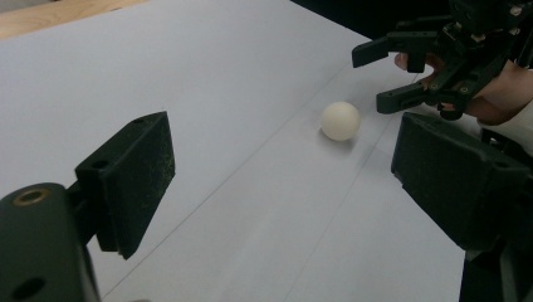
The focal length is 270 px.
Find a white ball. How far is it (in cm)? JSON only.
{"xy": [341, 117], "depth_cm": 26.8}
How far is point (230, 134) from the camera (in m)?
0.273
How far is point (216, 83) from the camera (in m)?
0.319
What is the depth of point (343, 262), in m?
0.210
